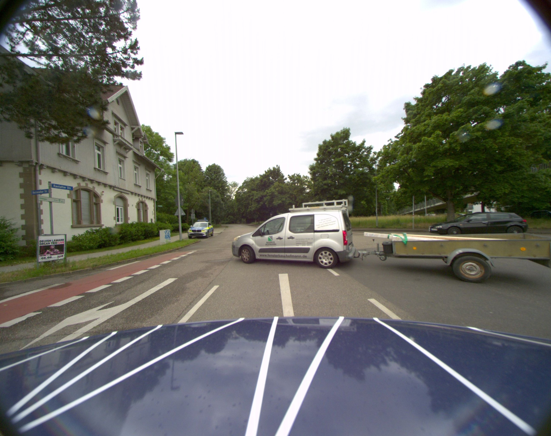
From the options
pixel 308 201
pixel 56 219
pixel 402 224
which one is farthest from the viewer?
pixel 308 201

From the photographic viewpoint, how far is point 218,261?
7.90 m

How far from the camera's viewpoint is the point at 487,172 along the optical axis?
15921 mm

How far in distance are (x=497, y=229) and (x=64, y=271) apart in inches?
797

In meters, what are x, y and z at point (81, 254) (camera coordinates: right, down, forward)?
(-10.58, 1.83, 10.48)

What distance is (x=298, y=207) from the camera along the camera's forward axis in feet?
117

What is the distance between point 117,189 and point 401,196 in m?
28.8

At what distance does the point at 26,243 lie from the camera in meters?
9.66

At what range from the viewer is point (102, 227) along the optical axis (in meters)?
14.8

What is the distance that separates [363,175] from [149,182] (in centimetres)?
2540

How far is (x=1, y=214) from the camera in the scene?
9.45 m

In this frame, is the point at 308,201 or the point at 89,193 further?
the point at 308,201

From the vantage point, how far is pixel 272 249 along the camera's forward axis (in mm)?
6099

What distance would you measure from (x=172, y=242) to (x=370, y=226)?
21.6m

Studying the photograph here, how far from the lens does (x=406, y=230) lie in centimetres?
1853

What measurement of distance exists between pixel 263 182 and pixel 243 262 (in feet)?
126

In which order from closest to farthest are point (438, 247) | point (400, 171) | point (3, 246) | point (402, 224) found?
point (438, 247)
point (3, 246)
point (400, 171)
point (402, 224)

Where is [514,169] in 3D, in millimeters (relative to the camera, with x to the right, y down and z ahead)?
(19740, -4183, 16064)

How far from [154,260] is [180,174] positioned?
3847 centimetres

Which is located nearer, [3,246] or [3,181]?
[3,246]

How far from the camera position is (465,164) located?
1388 cm

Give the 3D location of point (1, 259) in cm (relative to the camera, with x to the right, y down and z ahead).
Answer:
(-1136, 162, 799)

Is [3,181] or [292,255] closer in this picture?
[292,255]
